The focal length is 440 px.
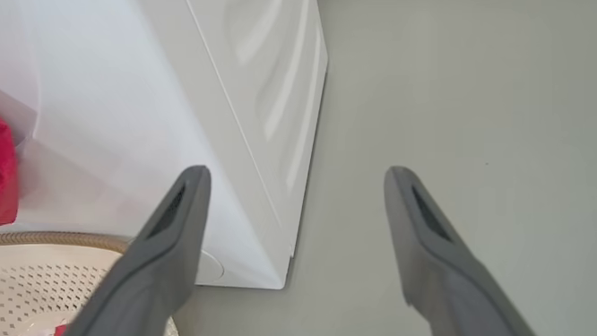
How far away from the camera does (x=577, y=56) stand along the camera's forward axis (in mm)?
693

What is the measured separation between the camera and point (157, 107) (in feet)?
0.99

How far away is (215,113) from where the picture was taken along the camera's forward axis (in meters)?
0.34

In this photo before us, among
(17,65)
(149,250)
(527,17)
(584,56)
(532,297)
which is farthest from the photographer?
(527,17)

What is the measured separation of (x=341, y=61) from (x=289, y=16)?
0.27m

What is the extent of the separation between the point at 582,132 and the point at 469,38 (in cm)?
26.9

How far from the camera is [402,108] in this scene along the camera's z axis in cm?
70.0

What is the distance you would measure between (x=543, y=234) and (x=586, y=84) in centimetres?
28.0

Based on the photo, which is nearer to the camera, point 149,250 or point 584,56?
point 149,250

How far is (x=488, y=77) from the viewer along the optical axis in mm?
706

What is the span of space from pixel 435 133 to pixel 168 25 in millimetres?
475

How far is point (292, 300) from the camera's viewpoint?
0.53m

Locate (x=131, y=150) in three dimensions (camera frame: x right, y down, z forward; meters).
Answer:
(-0.134, -0.014, 0.344)

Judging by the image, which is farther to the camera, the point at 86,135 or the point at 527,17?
the point at 527,17

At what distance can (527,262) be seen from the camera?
1.648ft

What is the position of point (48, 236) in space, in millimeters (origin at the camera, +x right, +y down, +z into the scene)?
(-272, 75, 468)

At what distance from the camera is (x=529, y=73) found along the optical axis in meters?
0.69

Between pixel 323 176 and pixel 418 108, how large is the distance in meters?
0.19

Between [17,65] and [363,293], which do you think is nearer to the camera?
[17,65]

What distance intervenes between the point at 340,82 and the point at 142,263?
0.72 meters

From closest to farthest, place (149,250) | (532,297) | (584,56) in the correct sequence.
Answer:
(149,250), (532,297), (584,56)

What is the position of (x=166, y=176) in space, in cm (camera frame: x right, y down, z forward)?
(-11.2, 0.8, 36.4)

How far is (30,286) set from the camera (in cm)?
52.9
